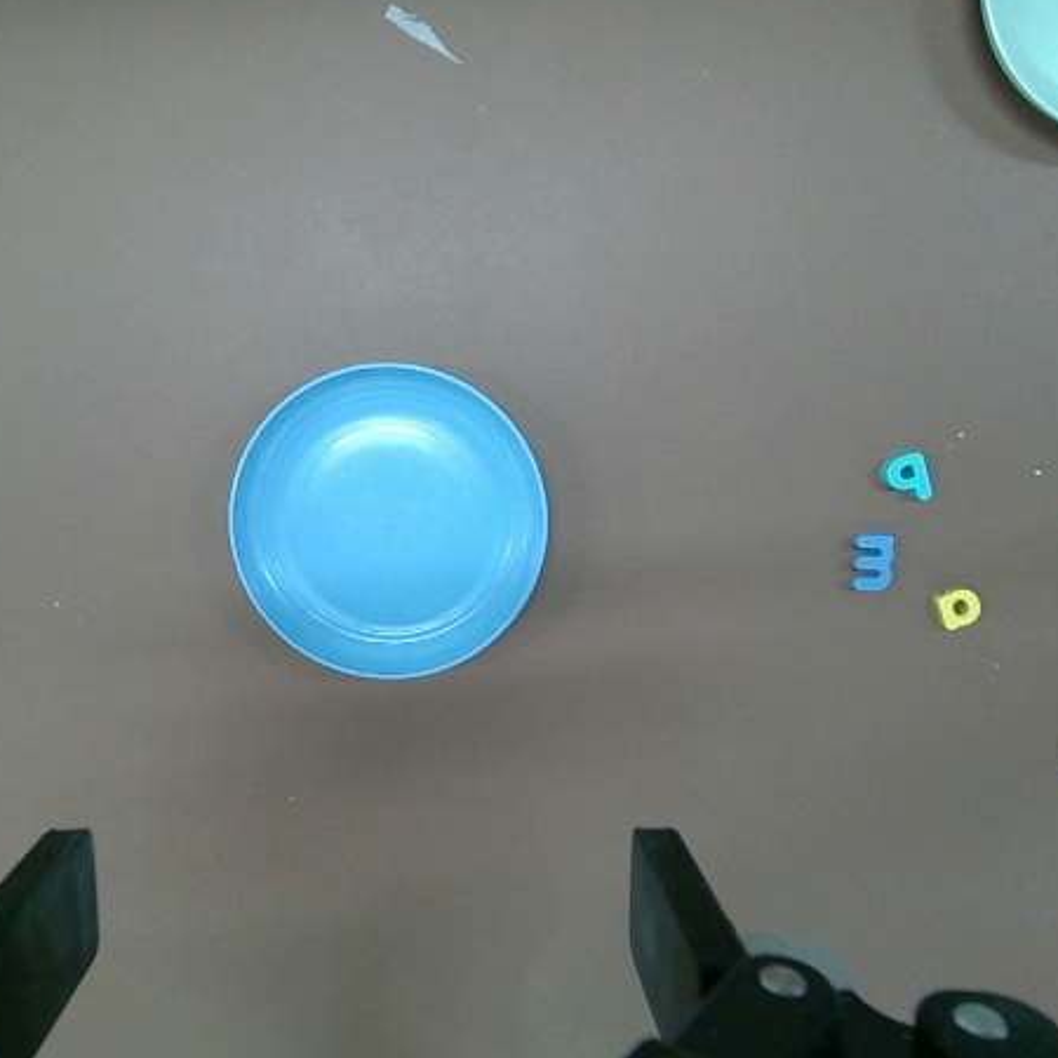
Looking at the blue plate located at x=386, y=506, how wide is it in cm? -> 19.4
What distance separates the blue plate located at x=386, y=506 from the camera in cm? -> 57.5
